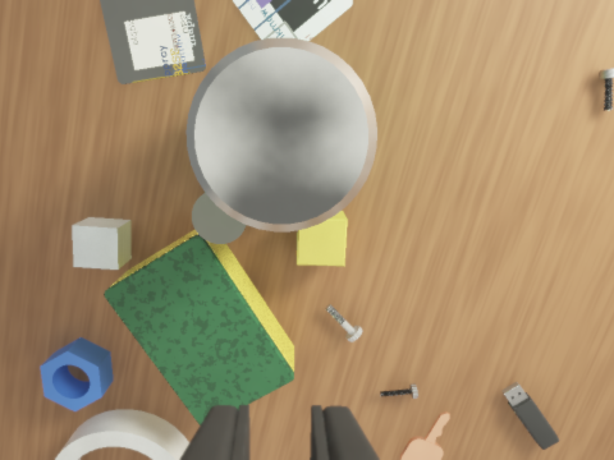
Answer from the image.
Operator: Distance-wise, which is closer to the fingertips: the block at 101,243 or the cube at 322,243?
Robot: cube
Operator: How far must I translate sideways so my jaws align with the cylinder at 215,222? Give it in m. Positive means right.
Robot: -0.036
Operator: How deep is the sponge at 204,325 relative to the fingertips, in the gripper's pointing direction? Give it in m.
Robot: 0.165
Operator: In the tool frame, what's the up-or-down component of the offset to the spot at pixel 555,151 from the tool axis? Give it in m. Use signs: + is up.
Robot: 0.044
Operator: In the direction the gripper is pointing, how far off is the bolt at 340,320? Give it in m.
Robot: 0.194
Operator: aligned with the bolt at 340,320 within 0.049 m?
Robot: No
